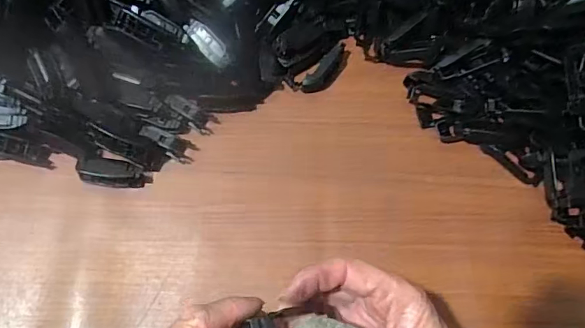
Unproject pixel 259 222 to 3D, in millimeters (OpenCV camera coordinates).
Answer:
(-26, 47, 364)

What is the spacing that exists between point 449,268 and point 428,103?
5.57 inches

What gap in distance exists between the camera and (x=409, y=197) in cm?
38.2

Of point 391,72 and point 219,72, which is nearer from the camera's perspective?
point 219,72

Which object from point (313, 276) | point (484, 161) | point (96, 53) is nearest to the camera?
point (313, 276)

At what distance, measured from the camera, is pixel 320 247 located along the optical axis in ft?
1.176

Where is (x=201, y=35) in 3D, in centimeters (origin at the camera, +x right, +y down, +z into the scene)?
(-7.5, -10.6, 37.7)

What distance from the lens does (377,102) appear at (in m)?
0.407

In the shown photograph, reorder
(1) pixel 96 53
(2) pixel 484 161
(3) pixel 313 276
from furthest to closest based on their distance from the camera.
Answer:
(2) pixel 484 161, (1) pixel 96 53, (3) pixel 313 276

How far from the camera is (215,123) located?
1.274ft

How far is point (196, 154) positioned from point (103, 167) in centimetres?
7.3

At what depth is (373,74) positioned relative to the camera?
16.50 inches

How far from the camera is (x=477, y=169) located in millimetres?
391

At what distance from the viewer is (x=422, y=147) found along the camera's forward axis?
1.300 feet

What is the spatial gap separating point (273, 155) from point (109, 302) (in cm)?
17.0

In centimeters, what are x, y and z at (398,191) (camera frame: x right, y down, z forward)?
(8.7, 2.3, 38.2)

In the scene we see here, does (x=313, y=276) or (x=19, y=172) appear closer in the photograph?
(x=313, y=276)

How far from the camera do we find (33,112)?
1.143ft

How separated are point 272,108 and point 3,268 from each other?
0.245 m

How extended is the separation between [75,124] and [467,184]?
32.1cm

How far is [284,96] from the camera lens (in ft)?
1.319

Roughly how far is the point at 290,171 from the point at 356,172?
55 millimetres
